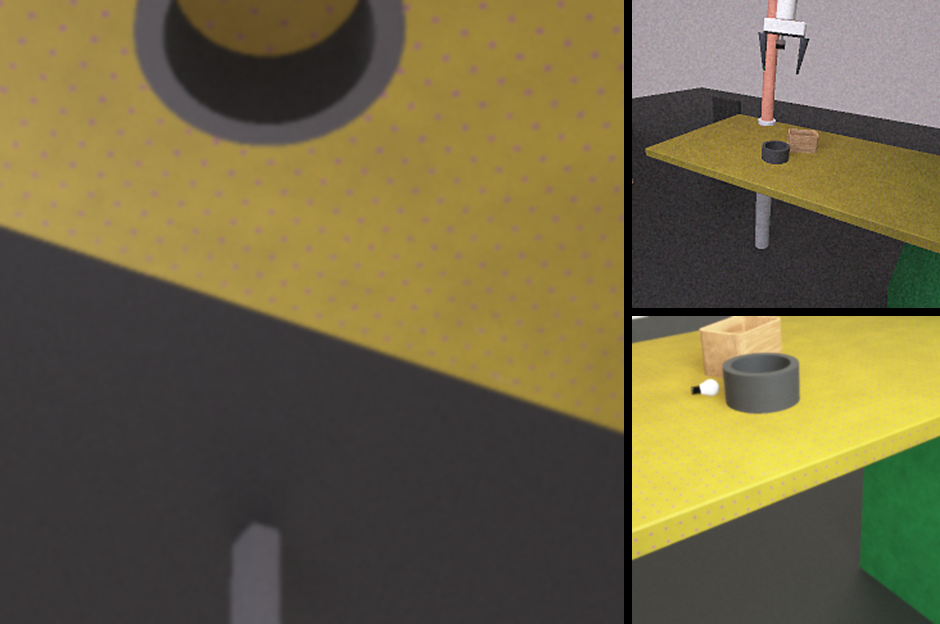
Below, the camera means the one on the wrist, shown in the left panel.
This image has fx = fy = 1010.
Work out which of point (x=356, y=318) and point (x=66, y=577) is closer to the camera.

point (x=356, y=318)

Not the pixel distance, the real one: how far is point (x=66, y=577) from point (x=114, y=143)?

2.173 m

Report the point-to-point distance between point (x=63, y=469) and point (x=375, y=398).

0.674 m

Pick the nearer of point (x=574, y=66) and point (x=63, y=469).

point (x=574, y=66)

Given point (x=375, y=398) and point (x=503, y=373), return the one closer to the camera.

point (x=503, y=373)

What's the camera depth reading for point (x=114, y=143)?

0.442 m

